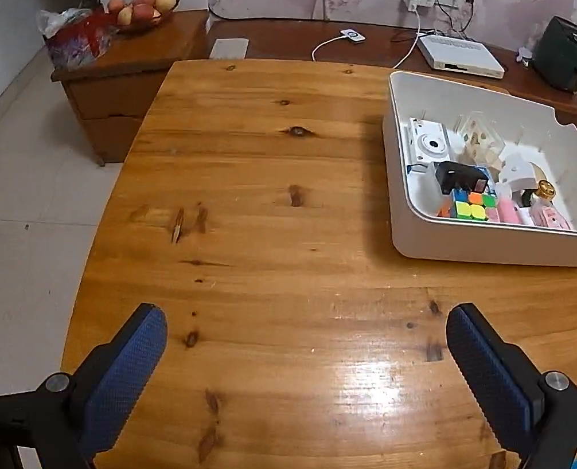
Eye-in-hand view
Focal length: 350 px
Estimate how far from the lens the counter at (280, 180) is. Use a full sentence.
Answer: The estimated depth of the counter at (280, 180) from the camera is 16.5in.
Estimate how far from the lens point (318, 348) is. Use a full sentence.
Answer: The estimated depth of point (318, 348) from the camera is 12.3in.
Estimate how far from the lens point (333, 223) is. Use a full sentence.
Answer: The estimated depth of point (333, 223) from the camera is 15.2in.
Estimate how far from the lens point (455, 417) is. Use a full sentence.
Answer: The estimated depth of point (455, 417) from the camera is 10.8in.
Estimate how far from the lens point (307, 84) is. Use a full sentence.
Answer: The estimated depth of point (307, 84) from the camera is 20.8in.
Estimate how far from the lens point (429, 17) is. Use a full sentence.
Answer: The estimated depth of point (429, 17) from the camera is 46.7in.
